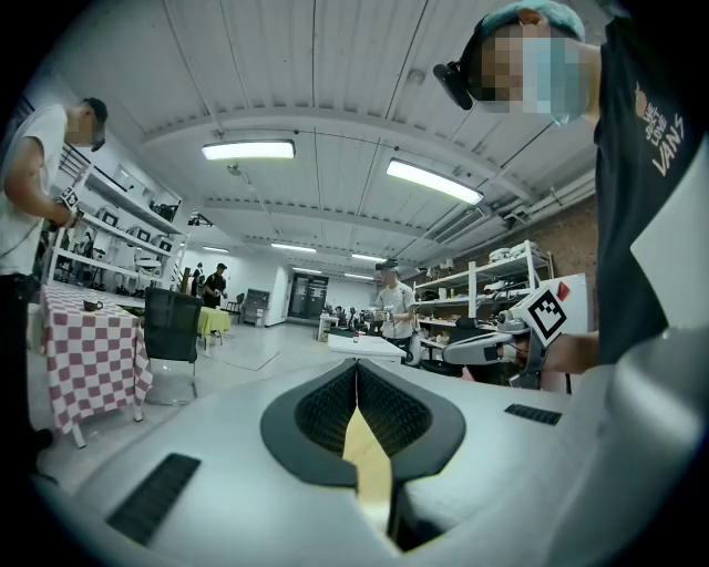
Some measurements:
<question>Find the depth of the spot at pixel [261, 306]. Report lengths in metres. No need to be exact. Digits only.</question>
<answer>5.6</answer>
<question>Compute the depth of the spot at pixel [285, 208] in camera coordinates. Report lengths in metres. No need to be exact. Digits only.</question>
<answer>3.2</answer>
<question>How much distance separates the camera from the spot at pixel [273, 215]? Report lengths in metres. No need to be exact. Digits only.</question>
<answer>3.7</answer>
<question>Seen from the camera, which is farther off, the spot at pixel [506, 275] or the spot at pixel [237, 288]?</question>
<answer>spot at pixel [237, 288]</answer>
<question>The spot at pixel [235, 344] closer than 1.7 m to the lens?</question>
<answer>Nope.</answer>
